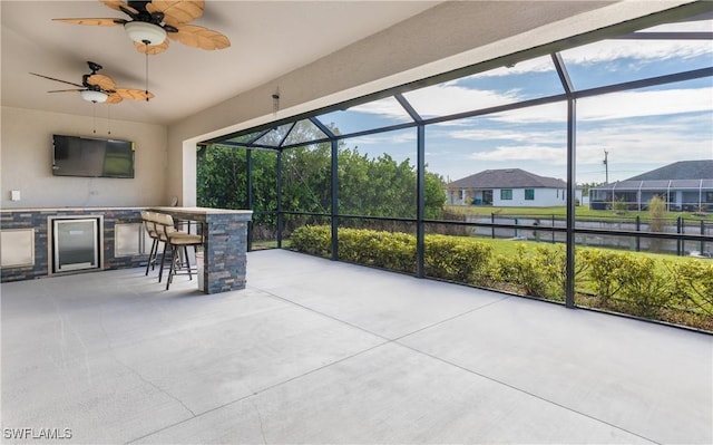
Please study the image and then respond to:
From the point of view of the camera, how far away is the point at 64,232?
609 centimetres

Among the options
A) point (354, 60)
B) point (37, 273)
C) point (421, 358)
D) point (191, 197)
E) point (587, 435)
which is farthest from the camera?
point (191, 197)

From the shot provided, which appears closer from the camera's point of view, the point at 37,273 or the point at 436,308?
the point at 436,308

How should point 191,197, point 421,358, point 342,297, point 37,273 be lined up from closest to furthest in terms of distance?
1. point 421,358
2. point 342,297
3. point 37,273
4. point 191,197

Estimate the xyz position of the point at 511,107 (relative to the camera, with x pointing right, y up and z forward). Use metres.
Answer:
(1.92, 1.42, 4.66)

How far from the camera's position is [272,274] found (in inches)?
241

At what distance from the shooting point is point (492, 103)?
4.82 meters

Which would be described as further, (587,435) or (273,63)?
(273,63)

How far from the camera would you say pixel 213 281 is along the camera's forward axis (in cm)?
496

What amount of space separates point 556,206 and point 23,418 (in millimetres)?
5279

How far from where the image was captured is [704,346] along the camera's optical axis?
129 inches

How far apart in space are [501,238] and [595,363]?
107 inches

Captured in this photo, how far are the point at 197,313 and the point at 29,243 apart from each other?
12.2ft

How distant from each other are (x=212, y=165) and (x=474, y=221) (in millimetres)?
6113

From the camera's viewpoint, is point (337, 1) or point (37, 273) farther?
point (37, 273)

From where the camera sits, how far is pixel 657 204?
13.2 feet

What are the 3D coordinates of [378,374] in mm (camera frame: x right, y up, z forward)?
(156, -1089, 2707)

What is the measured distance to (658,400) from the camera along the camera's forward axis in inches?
93.6

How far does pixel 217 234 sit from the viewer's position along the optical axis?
5051 millimetres

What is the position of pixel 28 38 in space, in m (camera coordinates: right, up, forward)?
(-3.47, 1.94, 3.98)

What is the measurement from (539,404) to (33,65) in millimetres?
6359

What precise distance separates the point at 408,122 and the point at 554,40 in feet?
10.0

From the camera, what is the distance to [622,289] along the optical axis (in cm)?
423
